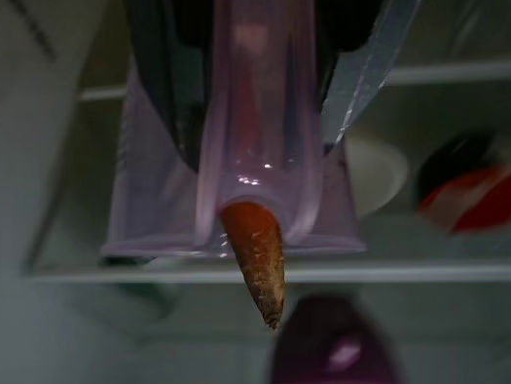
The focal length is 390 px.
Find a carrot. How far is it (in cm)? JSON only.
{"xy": [255, 252], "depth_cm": 7.0}
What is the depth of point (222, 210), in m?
0.074
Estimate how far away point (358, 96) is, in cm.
7.1
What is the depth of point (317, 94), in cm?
7.3
